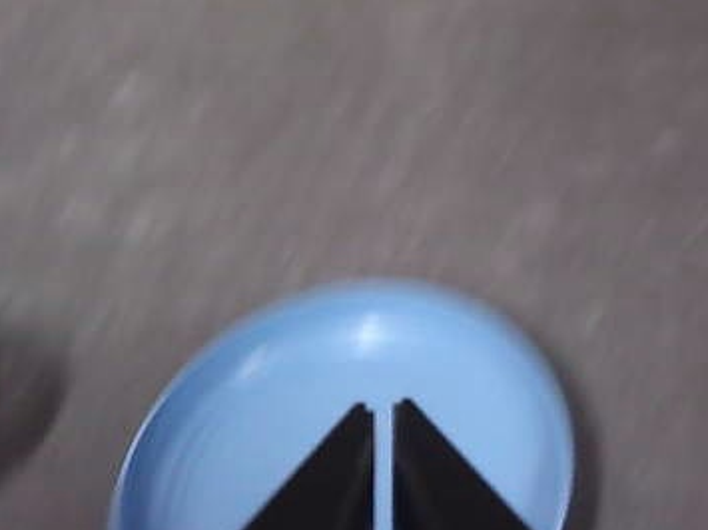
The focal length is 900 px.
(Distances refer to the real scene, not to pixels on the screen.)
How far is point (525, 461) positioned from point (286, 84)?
14.36 inches

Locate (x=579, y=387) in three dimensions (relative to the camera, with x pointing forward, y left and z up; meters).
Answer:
(0.418, -0.105, -0.057)

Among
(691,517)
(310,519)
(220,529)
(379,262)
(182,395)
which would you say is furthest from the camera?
(379,262)

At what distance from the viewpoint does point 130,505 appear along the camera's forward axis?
411 mm

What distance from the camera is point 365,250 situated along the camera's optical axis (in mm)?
516

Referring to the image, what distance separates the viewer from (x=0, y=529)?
1.472 ft

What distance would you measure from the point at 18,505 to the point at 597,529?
0.908ft

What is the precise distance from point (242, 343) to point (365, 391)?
0.223 feet

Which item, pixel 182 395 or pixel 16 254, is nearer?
pixel 182 395

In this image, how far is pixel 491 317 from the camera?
45.9 cm

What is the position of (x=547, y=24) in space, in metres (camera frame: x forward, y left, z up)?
(0.625, -0.137, 0.170)

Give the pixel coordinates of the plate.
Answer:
[324, 419]

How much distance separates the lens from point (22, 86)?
761mm

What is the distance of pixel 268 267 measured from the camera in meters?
0.527

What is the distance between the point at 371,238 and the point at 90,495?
0.201m

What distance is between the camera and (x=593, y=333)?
436 mm

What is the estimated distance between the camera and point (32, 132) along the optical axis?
2.313 ft

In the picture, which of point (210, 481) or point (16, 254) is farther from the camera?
point (16, 254)
